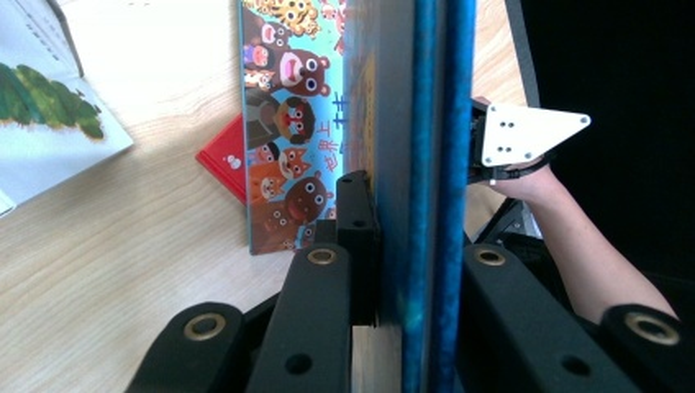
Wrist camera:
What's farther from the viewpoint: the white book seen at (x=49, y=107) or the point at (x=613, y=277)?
The point at (x=613, y=277)
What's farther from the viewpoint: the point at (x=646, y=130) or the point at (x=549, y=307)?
The point at (x=646, y=130)
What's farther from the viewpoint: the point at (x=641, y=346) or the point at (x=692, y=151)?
The point at (x=692, y=151)
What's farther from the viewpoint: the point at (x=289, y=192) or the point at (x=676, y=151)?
The point at (x=676, y=151)
